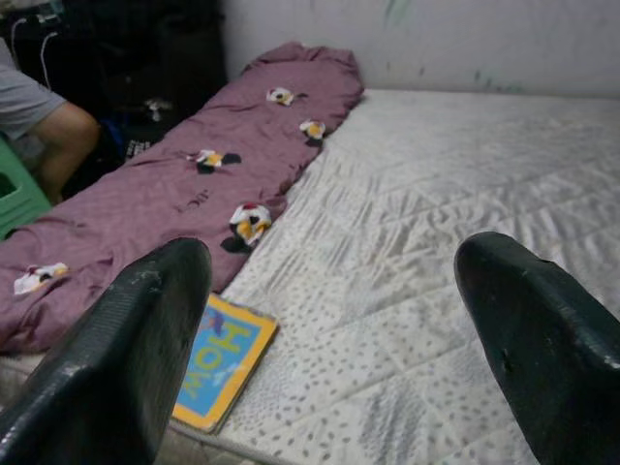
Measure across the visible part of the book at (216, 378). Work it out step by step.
Actual size ≈ 16.7 cm
Endpoints: (197, 428), (245, 307)
Size in pixels = sqrt((245 - 197)^2 + (428 - 307)^2) = 130 px
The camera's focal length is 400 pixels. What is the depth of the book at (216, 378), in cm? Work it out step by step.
Depth = focal length * actual size / size in pixels = 400 * 16.7 / 130 = 51.4 cm
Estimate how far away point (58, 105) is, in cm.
117.5
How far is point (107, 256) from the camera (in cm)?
62.9
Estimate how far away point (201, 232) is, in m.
0.705
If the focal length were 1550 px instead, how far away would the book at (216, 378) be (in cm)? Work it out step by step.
Depth = focal length * actual size / size in pixels = 1550 * 16.7 / 130 = 199.1 cm
